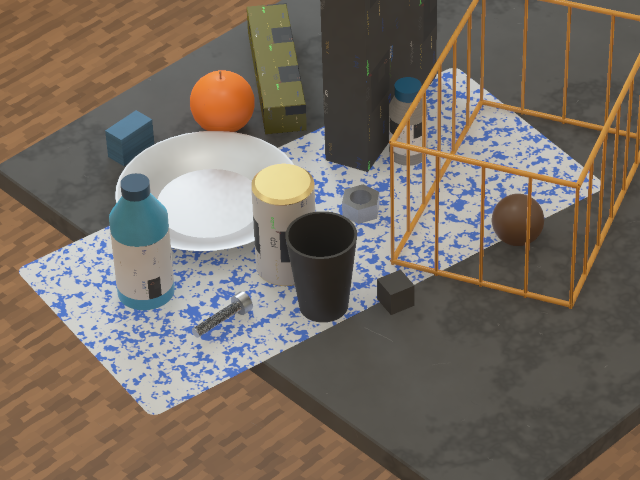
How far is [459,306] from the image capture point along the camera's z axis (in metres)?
2.470

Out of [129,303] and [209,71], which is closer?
[129,303]

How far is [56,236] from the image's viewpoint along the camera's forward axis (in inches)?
144.47

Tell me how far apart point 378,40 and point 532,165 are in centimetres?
23.8

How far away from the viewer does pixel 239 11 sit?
4.105 meters

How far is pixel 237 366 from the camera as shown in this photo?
7.909ft

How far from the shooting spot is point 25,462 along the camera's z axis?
3.308 meters

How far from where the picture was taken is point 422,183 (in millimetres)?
2565

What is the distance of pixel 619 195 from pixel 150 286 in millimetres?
534

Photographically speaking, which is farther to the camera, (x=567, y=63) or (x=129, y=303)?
(x=567, y=63)

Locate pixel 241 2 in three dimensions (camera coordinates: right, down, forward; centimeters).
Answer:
(-13.8, -41.8, 412.5)

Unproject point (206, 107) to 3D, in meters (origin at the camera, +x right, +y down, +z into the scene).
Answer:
(-0.129, -0.150, 2.654)

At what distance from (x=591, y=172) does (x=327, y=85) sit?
34.2 centimetres

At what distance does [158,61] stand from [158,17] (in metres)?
0.128

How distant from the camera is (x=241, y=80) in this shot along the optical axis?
105.14 inches

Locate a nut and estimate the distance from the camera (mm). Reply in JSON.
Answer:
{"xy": [360, 204], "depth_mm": 2566}

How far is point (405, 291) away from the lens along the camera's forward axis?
96.50 inches

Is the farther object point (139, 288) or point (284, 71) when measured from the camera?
point (284, 71)
